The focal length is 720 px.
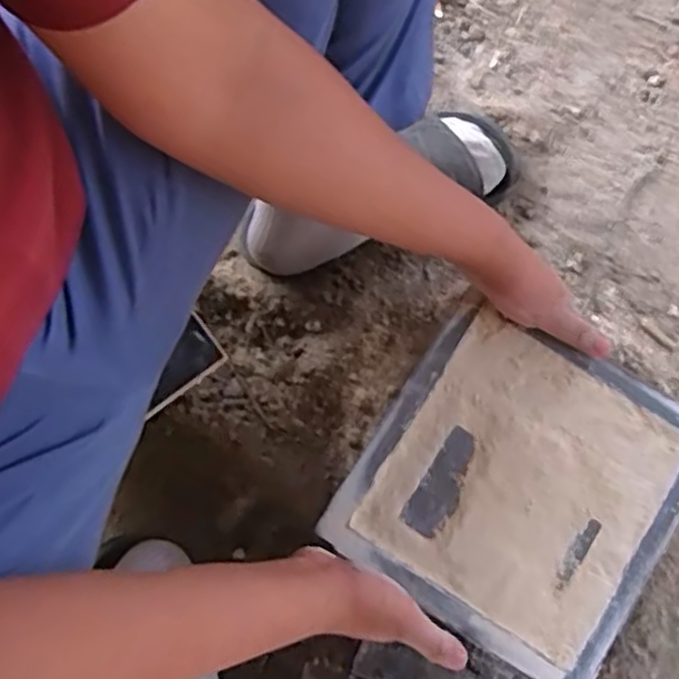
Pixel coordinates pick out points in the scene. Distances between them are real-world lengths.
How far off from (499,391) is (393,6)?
302 millimetres

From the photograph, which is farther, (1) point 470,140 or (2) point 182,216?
(1) point 470,140

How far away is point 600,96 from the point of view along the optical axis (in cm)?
74.3

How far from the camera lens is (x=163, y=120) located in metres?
0.36

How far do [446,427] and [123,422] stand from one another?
246 millimetres

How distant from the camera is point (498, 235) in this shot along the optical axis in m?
0.51

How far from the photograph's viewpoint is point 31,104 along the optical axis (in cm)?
34.8

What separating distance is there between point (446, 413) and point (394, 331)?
0.503 feet

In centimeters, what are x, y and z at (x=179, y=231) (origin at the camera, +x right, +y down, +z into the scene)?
(-9.5, -6.7, 45.4)

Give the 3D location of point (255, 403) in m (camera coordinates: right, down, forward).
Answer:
(-0.076, 0.059, 0.701)

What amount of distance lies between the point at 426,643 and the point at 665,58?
63.5cm

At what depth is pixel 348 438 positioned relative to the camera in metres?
0.72

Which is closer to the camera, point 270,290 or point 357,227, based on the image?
point 357,227

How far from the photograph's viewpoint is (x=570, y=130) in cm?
73.8

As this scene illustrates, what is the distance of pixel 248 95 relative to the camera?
366 mm

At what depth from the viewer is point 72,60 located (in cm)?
33.6

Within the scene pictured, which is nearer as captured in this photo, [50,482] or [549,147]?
[50,482]

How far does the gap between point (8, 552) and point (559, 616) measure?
383 millimetres

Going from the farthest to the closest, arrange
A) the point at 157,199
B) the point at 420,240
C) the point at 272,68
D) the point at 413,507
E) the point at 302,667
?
the point at 302,667 > the point at 413,507 > the point at 420,240 > the point at 157,199 > the point at 272,68

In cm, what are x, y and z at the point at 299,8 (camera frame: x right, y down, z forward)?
(-2.1, -18.3, 39.9)

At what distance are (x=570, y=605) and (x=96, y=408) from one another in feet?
1.23

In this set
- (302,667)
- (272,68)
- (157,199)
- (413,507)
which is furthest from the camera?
(302,667)

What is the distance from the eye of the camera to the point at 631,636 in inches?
26.09
